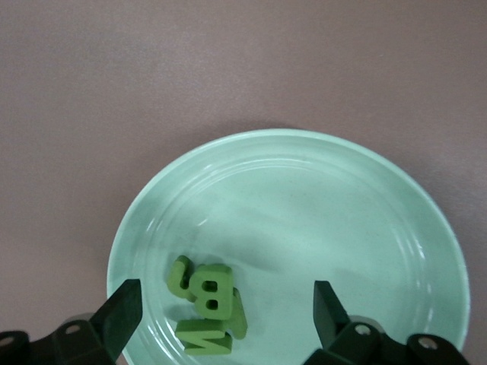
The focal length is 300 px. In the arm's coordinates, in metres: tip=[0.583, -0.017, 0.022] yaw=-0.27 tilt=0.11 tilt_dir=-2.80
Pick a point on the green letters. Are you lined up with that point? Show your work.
Green letters: pixel (207, 303)
Going straight down, the gripper lands at: (230, 288)
Offset right in the image ~ -0.015 m
Offset up in the image ~ -0.011 m
Image right, in the arm's axes = (cos(yaw), sin(yaw)) = (cos(-0.27), sin(-0.27)) = (0.964, -0.267)
Image up, in the arm's axes = (-sin(yaw), cos(yaw)) = (0.267, 0.964)
Move = offset right * image right + offset up * image up = -0.015 * (0.964, -0.267) + (-0.011) * (0.267, 0.964) = (-0.017, -0.007) m
Goal = tip + move = (0.583, -0.017) + (-0.017, -0.007) = (0.566, -0.024) m
Length of the move = sqrt((-0.017)**2 + (-0.007)**2) = 0.018 m
Lined up (within 0.02 m)? 0.018 < 0.02, so yes
